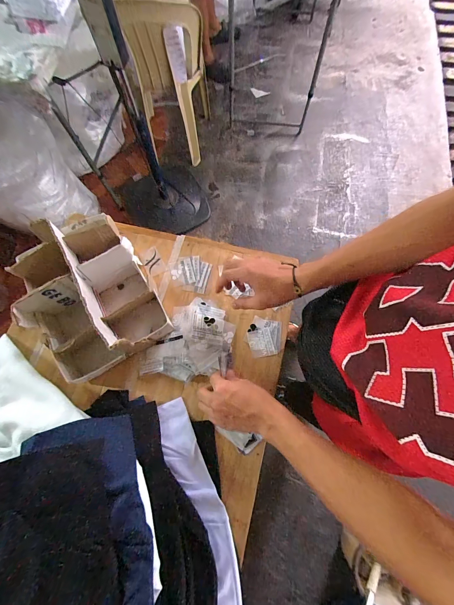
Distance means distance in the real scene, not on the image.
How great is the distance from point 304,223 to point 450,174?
2.816 ft

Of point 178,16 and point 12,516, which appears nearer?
point 12,516

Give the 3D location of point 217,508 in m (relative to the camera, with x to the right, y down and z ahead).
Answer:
(-0.015, 0.344, 0.465)

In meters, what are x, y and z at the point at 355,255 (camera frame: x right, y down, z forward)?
(0.188, -0.068, 0.405)

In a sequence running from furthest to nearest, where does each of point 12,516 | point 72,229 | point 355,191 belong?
point 355,191 → point 72,229 → point 12,516

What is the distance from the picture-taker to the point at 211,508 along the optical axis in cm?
46.6

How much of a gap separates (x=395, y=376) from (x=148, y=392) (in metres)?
0.41

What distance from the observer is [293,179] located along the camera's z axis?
161.6 centimetres

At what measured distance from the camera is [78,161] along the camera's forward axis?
156.1 cm

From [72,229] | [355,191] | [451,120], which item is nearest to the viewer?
[72,229]

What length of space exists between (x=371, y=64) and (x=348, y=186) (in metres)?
1.03

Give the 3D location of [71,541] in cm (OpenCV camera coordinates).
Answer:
(-22.4, 34.5, 40.2)

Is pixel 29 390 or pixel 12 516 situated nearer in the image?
pixel 12 516

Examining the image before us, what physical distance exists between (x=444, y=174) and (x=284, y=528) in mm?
1958

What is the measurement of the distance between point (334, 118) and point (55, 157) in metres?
1.60

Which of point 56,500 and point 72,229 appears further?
point 72,229

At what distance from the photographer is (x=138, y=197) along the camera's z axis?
1680mm

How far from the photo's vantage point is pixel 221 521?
457mm

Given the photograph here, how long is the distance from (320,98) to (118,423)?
213.4 cm

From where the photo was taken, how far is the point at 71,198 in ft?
4.74

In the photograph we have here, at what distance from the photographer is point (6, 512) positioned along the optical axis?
0.41m

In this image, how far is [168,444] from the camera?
49.6 centimetres

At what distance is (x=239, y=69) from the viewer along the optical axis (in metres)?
2.00
